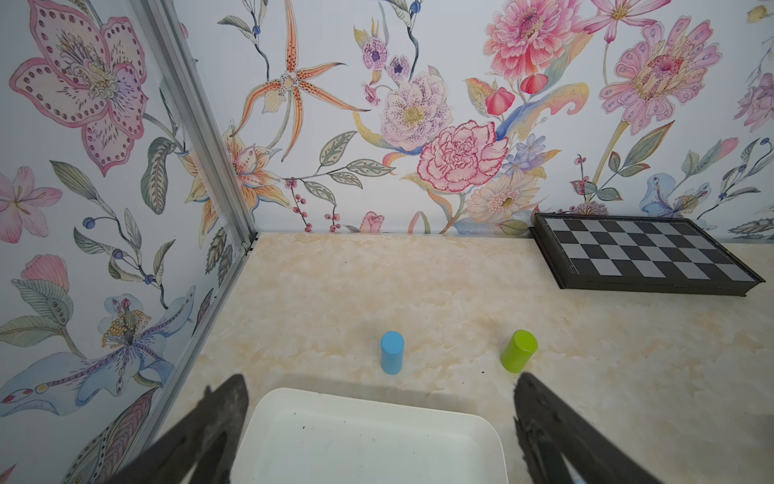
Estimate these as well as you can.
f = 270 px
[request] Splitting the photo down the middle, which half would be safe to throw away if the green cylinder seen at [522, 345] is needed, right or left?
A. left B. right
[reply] A.
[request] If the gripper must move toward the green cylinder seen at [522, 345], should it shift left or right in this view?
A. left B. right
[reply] B.
